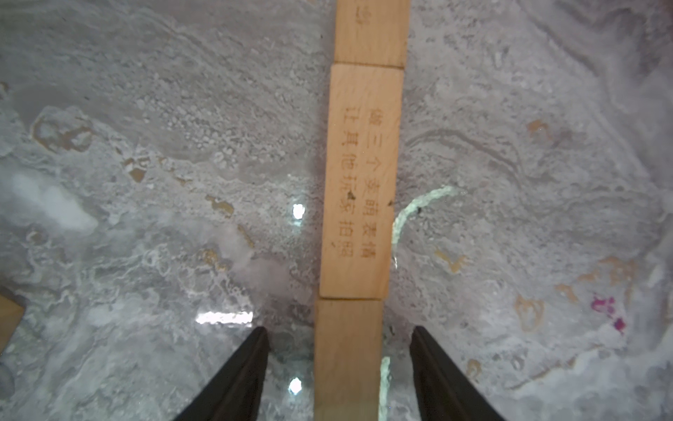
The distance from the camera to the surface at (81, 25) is 9 cm.
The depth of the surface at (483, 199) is 10 cm.
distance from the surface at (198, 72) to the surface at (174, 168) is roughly 4 cm
